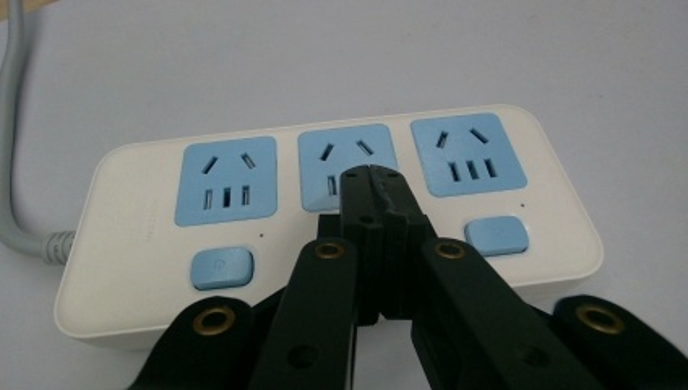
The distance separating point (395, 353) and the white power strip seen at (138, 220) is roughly 10 centimeters.
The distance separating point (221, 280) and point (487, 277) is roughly 7 centimeters.
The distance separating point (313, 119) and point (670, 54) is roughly 20 centimeters.
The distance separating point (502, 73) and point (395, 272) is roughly 15 centimeters.
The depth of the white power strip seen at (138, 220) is 12 centimeters.
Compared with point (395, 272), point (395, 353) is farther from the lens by 4 centimeters.
